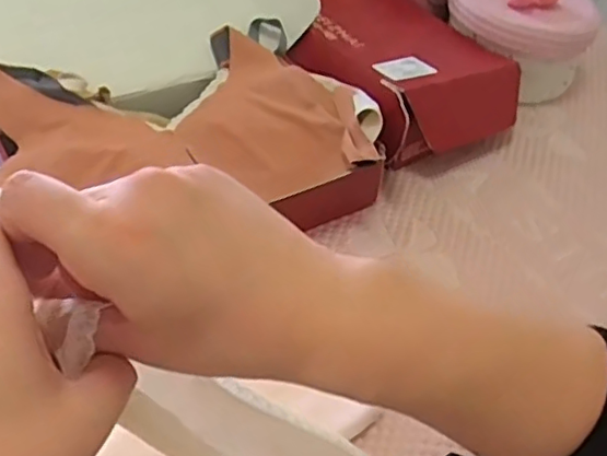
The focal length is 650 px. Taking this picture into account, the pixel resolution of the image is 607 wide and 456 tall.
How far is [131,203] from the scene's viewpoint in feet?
0.797

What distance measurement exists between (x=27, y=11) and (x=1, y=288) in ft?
1.883

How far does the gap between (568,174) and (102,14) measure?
0.578 metres

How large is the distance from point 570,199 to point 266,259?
1.913 ft

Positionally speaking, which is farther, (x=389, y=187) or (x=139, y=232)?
(x=389, y=187)

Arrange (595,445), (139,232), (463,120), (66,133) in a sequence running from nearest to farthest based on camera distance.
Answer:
(139,232) → (595,445) → (66,133) → (463,120)

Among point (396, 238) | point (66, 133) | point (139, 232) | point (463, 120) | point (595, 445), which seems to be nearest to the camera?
point (139, 232)

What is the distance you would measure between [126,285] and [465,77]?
0.607m

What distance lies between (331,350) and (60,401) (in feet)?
0.342

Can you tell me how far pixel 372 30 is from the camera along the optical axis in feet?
2.842

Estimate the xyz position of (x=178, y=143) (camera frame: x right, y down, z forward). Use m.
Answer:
(-0.125, -0.085, 0.663)

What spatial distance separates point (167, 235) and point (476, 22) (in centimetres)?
72.3

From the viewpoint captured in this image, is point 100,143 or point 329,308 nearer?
point 329,308

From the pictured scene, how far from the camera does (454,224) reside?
2.347ft

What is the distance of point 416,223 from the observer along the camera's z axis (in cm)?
71.3

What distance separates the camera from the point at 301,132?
666 millimetres

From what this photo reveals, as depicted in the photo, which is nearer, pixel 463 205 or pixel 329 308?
pixel 329 308

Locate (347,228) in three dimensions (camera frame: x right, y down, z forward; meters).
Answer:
(0.048, 0.000, 0.706)

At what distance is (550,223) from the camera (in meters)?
0.710

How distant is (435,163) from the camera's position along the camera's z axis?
78.1cm

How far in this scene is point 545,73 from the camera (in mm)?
865

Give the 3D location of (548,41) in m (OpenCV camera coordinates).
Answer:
(0.316, -0.241, 0.830)

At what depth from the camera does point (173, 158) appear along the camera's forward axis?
651 mm
